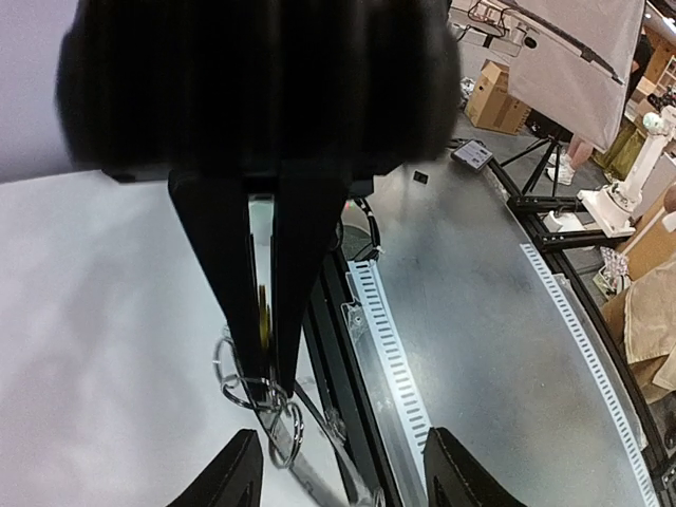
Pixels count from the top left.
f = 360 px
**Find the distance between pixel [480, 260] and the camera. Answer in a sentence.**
Measured from the camera, pixel [480, 260] is 0.615 meters away.

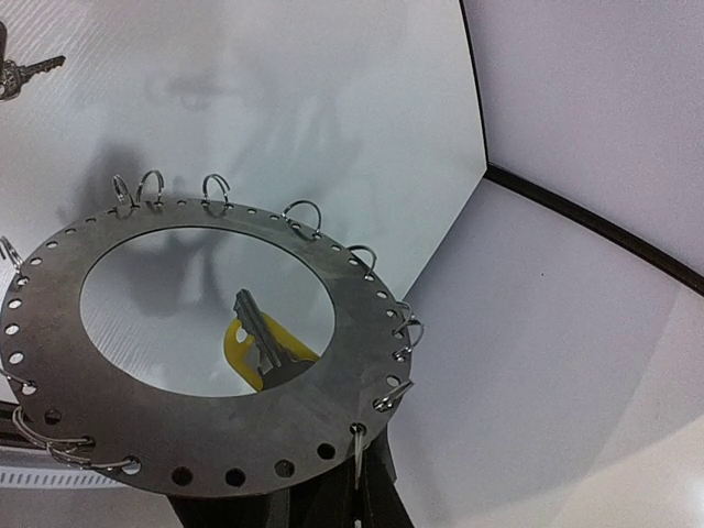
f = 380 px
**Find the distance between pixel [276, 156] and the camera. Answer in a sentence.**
Measured from the camera, pixel [276, 156] is 0.365 meters away.

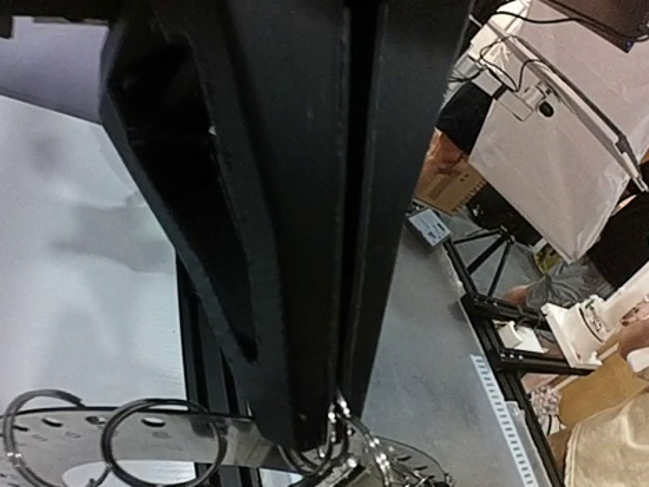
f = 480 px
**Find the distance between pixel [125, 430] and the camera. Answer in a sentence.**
Measured from the camera, pixel [125, 430] is 0.080 meters away.

